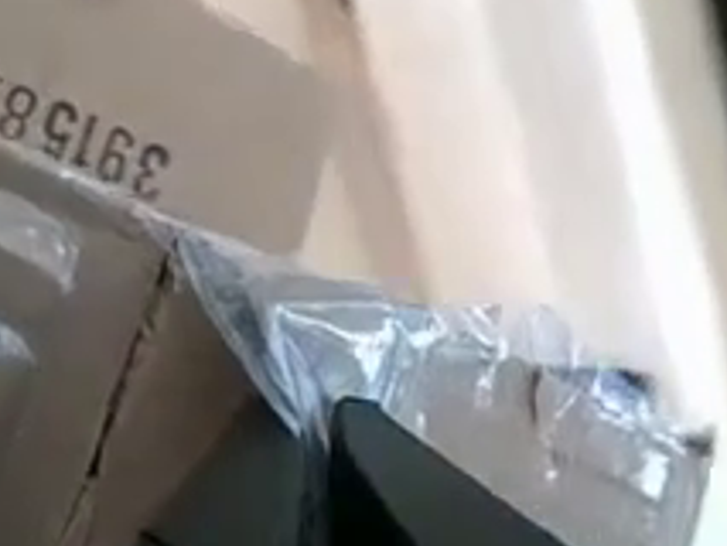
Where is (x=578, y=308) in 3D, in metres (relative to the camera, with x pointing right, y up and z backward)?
(0.062, -0.011, -0.342)

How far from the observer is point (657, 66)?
369 millimetres

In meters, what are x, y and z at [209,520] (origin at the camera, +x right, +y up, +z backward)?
(-0.011, -0.017, -0.076)

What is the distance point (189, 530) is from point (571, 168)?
0.931 ft

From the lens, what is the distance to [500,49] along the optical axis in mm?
329

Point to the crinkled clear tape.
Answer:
(442,387)

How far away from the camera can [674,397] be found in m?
0.363

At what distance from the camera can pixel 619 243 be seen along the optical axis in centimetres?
35.3

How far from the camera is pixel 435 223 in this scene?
1.019ft

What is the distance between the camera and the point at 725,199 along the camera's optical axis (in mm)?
384

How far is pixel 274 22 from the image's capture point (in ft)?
0.925

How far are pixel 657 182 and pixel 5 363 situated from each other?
11.16 inches

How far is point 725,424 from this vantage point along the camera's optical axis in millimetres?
376
